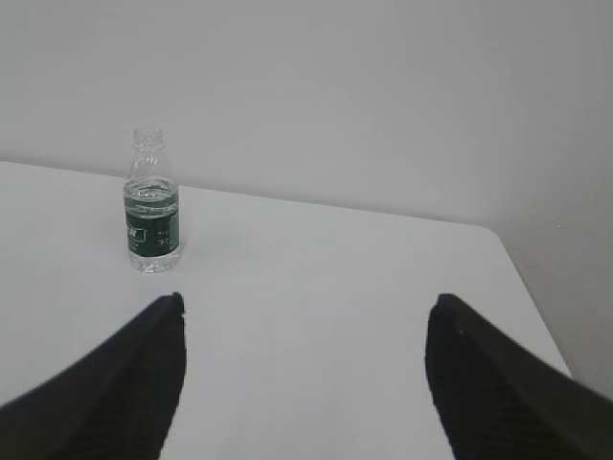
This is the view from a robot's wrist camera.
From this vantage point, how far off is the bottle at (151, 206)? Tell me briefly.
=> About 525 mm.
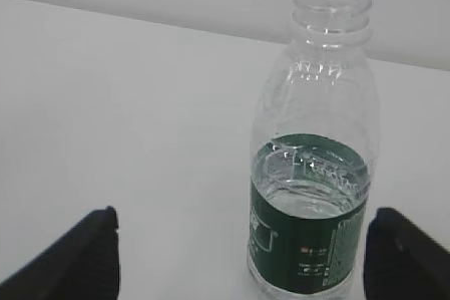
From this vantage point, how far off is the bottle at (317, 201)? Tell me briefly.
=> About 215 mm.
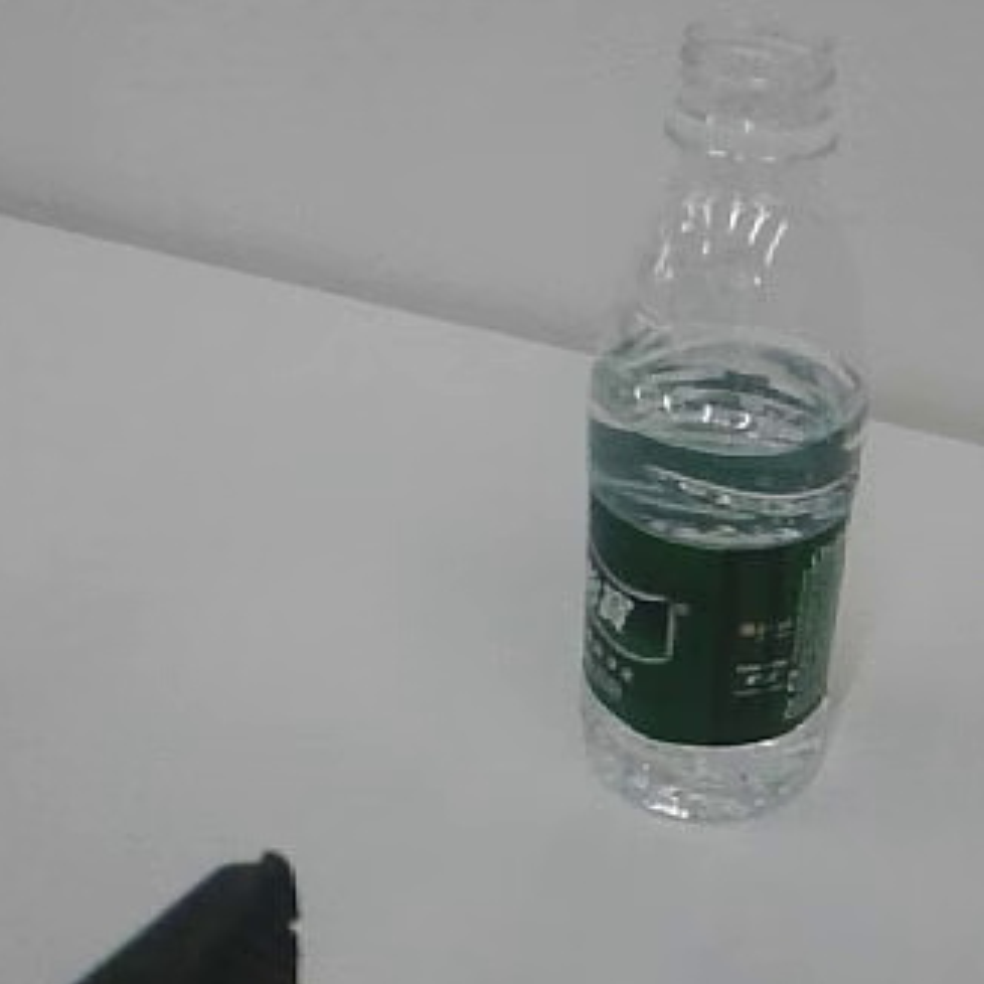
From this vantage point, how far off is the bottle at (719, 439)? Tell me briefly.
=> About 299 mm.
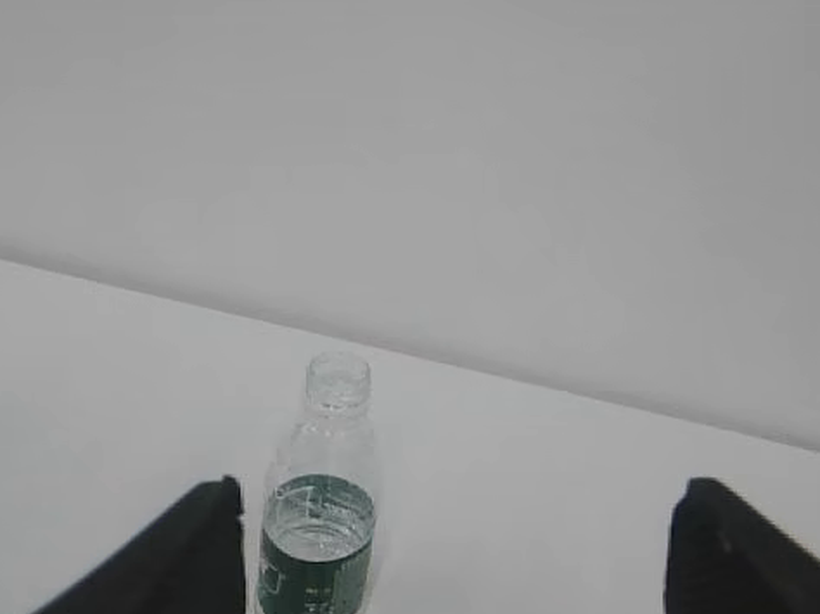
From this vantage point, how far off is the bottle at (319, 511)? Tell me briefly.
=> About 407 mm.
